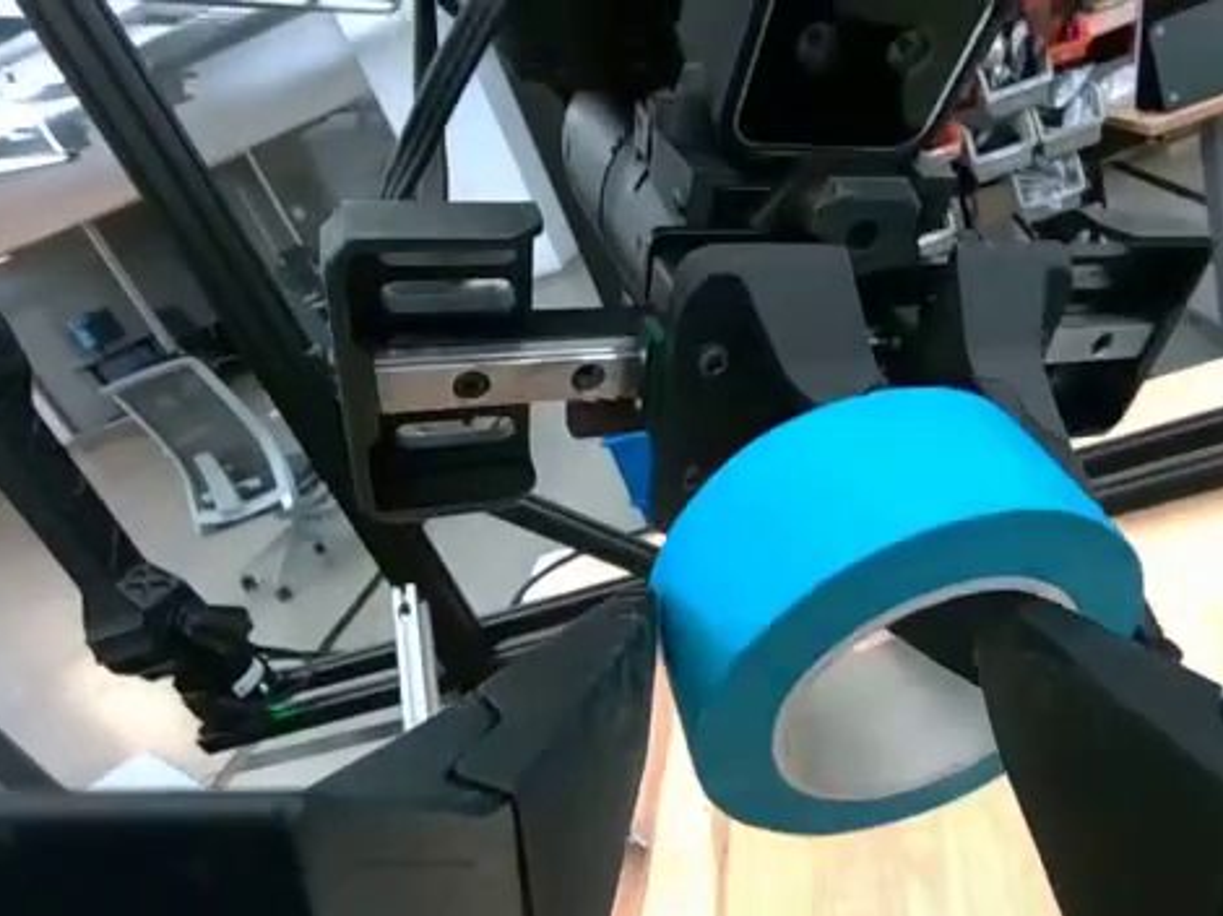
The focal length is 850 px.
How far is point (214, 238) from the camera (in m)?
0.527
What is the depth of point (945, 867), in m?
0.407
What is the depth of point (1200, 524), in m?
0.556
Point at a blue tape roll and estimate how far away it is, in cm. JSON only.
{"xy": [893, 506], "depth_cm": 9.1}
